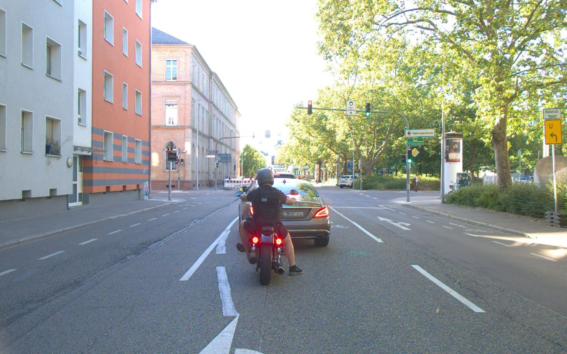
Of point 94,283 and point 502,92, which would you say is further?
point 502,92

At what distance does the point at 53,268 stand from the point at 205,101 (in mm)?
50255

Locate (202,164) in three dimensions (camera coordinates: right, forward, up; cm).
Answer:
(-913, 5522, 133)

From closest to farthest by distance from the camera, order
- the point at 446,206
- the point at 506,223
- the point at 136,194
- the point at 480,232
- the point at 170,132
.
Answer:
the point at 480,232 < the point at 506,223 < the point at 446,206 < the point at 136,194 < the point at 170,132

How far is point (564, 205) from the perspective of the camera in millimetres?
15262

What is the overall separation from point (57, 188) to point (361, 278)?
48.1ft

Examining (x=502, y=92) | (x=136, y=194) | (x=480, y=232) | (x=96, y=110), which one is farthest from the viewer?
(x=136, y=194)

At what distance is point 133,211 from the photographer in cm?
2101

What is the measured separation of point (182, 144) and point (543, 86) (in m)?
34.8

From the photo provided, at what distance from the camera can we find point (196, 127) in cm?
5148

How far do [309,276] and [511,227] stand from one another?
10091mm

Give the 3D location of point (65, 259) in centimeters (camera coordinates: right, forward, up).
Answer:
(-409, 923, -148)

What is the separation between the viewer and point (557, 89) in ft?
62.7

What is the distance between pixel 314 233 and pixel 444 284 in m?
3.14

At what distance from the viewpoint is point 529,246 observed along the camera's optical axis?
11341 millimetres

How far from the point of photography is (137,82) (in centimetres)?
2866

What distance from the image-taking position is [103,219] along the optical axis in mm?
16947

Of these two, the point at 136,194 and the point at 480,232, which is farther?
the point at 136,194

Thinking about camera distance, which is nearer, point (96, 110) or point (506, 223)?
point (506, 223)

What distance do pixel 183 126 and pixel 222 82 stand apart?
19.6 meters

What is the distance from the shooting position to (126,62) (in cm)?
2643

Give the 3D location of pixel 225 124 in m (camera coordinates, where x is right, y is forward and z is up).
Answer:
(-8.95, 75.34, 7.75)

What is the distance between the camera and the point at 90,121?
21.8m
